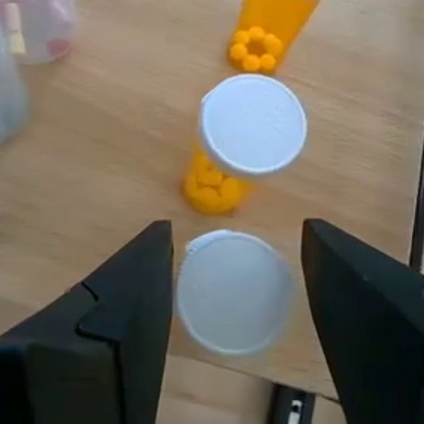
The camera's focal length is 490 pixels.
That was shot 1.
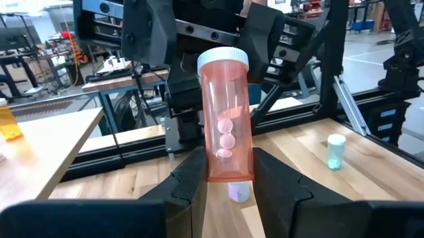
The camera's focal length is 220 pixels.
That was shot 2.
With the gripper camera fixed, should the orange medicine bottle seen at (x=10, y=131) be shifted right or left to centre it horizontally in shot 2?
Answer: right
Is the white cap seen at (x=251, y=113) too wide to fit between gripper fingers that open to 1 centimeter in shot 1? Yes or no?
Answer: Yes.
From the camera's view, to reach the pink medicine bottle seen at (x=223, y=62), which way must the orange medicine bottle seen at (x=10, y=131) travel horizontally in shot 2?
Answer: right
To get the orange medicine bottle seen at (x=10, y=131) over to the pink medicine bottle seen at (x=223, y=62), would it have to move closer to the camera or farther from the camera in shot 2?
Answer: closer
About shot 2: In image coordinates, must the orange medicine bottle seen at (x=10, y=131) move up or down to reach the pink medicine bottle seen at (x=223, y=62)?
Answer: up
